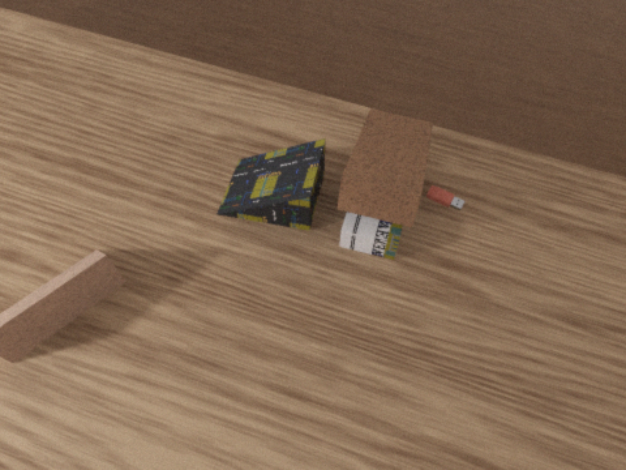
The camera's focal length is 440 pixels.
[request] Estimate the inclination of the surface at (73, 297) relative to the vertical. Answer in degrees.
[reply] around 0°
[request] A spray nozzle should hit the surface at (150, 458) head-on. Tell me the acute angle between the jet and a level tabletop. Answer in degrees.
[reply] around 90°
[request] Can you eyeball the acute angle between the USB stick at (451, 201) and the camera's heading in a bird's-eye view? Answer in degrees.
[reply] around 59°
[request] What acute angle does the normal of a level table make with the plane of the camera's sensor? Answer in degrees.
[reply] around 57°
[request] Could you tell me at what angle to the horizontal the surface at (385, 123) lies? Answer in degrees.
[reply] around 15°
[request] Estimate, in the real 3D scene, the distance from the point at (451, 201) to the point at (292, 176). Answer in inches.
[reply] around 6.6 inches
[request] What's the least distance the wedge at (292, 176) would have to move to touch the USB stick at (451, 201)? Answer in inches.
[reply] around 4.4 inches
